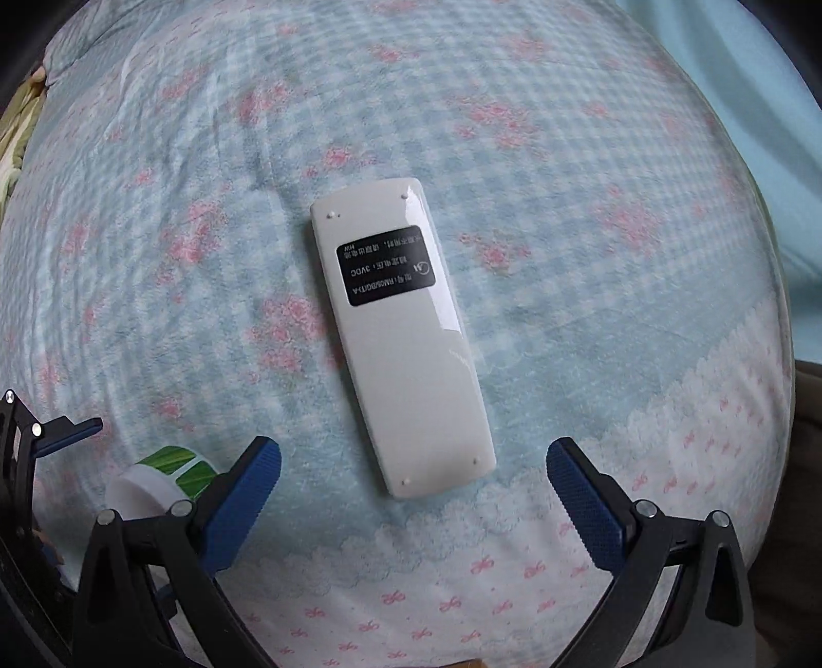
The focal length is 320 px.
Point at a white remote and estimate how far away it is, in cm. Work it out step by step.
Location: (401, 339)
Edges: (344, 354), (459, 320)
Size in pixels = √((459 − 344)² + (354 − 320)²) = 120 px
Actual size ≈ 5.3 cm
Depth = focal length × actual size ÷ size in pixels = 320 × 5.3 ÷ 120 = 14.1 cm
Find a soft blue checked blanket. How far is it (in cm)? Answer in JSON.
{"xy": [565, 180], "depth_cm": 14.5}
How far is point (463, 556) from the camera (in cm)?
15.0
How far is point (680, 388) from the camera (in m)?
0.148
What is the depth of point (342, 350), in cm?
14.9
